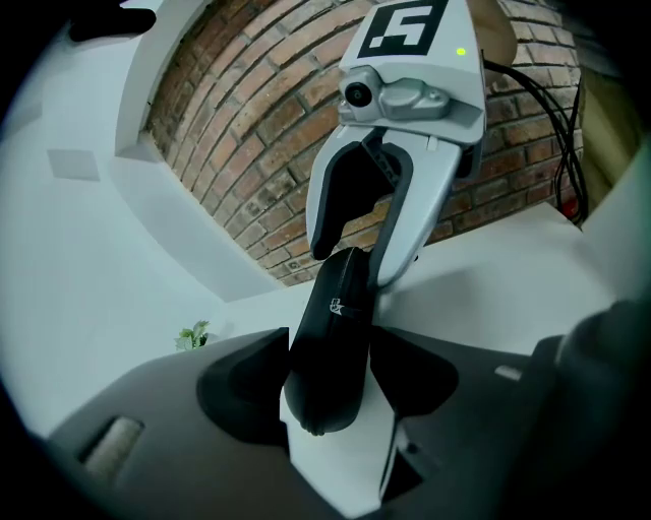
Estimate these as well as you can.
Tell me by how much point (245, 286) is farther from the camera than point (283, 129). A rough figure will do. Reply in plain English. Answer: Relative to the camera, point (245, 286) is deeper than point (283, 129) by 27 centimetres.
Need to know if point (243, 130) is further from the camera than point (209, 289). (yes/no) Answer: no
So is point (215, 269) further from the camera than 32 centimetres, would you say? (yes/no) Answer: yes
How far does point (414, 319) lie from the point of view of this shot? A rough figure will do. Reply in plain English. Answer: In this image, the depth of point (414, 319) is roughly 12 centimetres.
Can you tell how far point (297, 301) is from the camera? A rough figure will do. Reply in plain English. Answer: Point (297, 301) sits 24 centimetres from the camera.
